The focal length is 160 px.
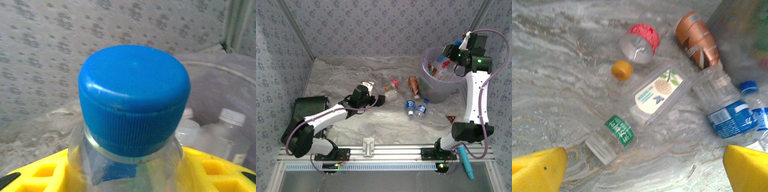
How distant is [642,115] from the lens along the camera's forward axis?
19.4 cm

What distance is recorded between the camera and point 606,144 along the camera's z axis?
181 mm

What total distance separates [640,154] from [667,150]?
45 millimetres

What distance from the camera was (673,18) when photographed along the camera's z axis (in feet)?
1.300

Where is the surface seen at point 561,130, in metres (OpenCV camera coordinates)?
(-0.106, 0.046, 0.205)

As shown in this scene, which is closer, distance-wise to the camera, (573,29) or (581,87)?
(581,87)

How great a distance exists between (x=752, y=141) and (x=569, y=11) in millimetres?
392

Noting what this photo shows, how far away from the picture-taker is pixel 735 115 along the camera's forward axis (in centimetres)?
23.9

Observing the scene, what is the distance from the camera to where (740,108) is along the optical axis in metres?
0.242

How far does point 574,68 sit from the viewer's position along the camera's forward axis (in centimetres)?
24.9

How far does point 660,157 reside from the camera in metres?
0.233

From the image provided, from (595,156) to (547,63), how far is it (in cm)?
15.8

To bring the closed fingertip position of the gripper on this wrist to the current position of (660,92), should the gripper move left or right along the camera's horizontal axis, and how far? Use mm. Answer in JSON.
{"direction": "right", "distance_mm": 23}

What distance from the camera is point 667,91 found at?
0.691 feet

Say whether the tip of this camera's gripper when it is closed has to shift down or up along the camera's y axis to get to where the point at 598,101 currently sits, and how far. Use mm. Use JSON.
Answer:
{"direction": "up", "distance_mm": 27}

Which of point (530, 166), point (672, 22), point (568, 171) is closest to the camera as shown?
point (530, 166)

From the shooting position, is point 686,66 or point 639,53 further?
point 686,66

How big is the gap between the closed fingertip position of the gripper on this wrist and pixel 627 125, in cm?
10.0

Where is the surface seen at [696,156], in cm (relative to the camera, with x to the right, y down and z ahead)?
(8.9, 9.7, 25.3)

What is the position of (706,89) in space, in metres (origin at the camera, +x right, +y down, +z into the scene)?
(0.112, -0.012, 0.271)

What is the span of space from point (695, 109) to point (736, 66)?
0.418 ft

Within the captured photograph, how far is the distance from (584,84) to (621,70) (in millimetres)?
65

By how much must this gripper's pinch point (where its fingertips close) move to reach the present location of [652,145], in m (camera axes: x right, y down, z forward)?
(0.015, 0.040, 0.144)

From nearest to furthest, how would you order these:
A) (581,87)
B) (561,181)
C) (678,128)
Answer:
1. (561,181)
2. (581,87)
3. (678,128)

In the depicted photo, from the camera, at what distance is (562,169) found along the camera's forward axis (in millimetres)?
90

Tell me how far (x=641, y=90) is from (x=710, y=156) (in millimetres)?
170

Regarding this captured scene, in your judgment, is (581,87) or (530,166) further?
(581,87)
